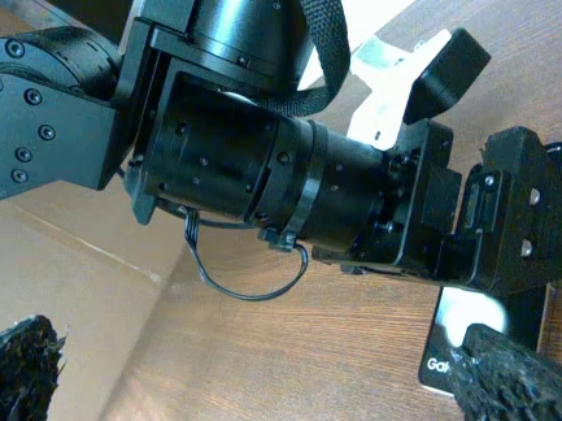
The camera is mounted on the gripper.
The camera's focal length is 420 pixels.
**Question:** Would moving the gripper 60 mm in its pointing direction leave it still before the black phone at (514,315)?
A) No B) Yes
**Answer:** B)

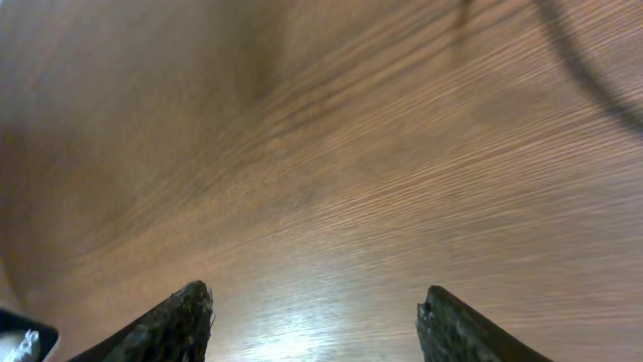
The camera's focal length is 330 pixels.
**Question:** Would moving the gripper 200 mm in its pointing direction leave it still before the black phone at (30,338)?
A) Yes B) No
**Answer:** B)

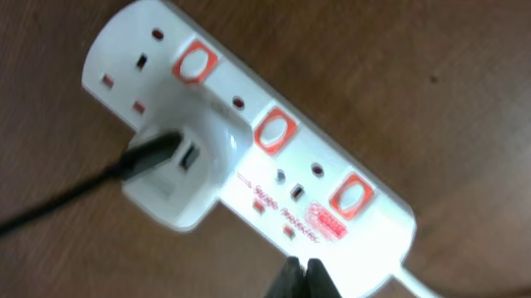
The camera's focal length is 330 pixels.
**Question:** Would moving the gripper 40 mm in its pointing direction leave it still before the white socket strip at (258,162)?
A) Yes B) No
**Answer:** A)

